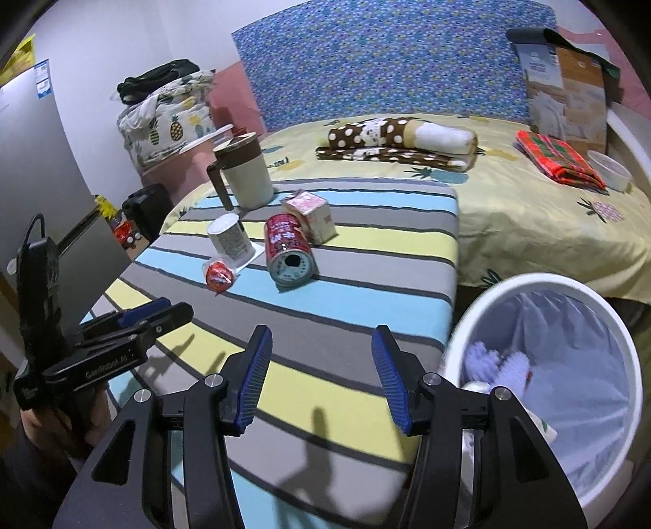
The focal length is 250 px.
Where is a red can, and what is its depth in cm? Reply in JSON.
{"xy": [290, 259], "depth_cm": 26.1}
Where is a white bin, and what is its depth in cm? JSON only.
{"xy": [491, 320], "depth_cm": 20.3}
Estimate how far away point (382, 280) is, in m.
0.251
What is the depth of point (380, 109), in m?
1.151
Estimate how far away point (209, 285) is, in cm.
28.8
